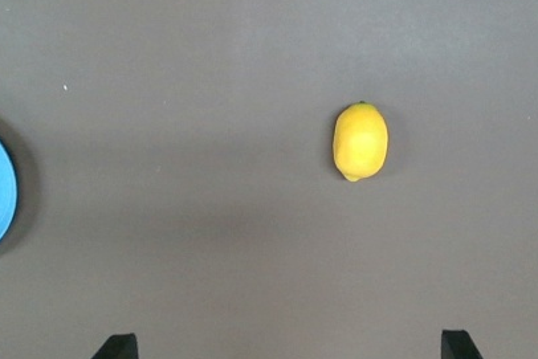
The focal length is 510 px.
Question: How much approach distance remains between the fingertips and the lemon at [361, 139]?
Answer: around 40.1 cm

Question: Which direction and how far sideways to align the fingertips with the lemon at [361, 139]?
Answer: right by 5.5 cm

